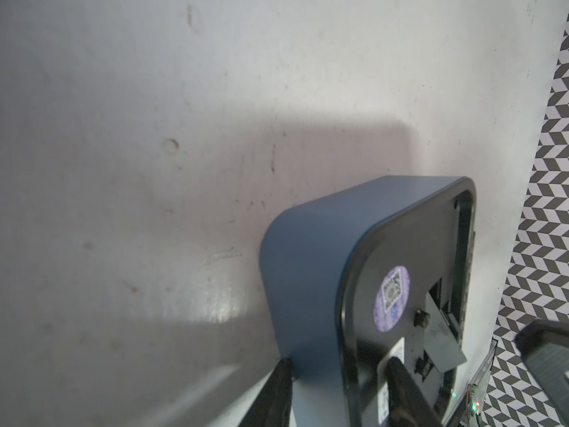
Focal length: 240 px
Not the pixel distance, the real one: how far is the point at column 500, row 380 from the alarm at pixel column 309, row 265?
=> Approximately 30.4 inches.
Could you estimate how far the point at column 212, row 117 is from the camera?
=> Approximately 2.9 inches.
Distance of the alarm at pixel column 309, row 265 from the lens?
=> Approximately 2.8 inches.
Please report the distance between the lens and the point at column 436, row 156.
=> Approximately 6.5 inches.
